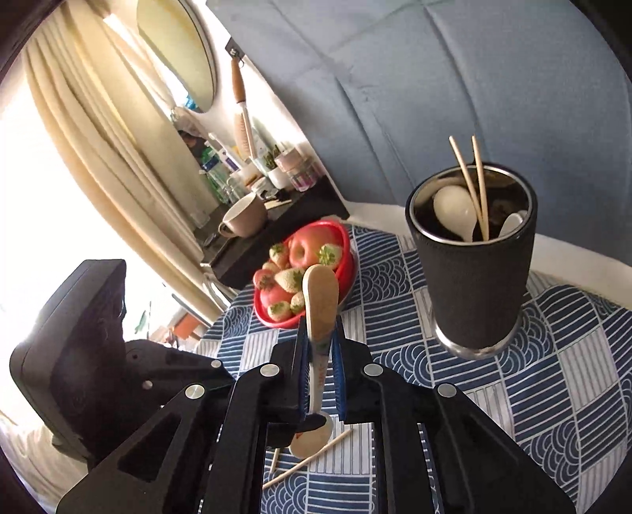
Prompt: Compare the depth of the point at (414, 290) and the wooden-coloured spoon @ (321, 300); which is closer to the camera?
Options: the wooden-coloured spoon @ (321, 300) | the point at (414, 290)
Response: the wooden-coloured spoon @ (321, 300)

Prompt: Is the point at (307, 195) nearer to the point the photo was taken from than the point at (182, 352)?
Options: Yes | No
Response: No

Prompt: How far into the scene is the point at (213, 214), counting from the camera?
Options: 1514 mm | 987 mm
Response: 987 mm

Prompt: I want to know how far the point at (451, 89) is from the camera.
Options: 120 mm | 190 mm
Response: 190 mm

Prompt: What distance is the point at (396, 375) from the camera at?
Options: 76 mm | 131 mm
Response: 76 mm

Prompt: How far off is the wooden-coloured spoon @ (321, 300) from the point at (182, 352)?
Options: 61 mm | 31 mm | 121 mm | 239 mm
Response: 121 mm

